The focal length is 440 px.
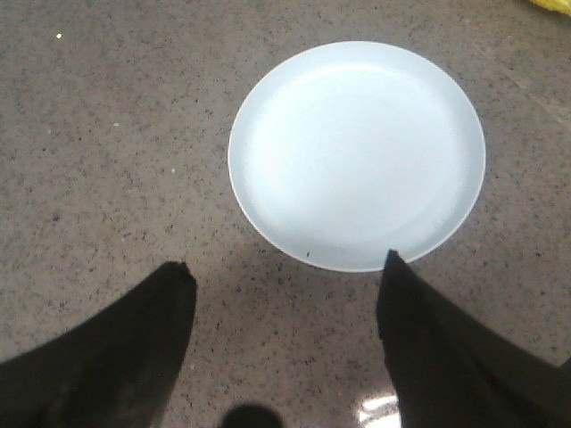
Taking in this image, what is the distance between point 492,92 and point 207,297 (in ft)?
0.871

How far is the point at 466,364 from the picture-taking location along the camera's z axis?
0.075 m

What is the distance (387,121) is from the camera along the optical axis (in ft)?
1.114

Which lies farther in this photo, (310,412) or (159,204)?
(159,204)

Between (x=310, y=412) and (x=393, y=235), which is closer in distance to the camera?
(x=310, y=412)

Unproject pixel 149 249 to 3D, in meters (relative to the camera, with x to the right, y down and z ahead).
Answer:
(-0.103, 0.041, 0.330)

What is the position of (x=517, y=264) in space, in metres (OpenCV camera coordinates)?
(0.157, 0.048, 0.299)

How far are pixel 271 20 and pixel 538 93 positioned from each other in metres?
0.224

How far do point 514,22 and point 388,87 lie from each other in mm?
119

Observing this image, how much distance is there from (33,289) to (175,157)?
5.64 inches

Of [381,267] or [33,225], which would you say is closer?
[381,267]

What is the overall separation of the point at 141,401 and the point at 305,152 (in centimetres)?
26.4

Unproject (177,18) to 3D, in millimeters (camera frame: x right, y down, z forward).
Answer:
(-99, -159, 398)

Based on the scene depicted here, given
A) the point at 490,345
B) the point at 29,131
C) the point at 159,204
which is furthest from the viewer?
the point at 29,131

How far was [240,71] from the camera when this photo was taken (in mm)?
372

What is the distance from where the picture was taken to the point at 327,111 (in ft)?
1.139

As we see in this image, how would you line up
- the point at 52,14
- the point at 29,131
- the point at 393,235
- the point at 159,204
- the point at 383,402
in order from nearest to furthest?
the point at 383,402
the point at 393,235
the point at 159,204
the point at 29,131
the point at 52,14

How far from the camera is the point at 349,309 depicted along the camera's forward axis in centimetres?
30.0

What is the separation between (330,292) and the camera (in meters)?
0.306

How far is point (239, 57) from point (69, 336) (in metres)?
0.331

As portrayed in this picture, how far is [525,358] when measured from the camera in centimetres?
7.3

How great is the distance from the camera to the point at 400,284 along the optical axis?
104mm

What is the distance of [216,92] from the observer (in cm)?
36.8
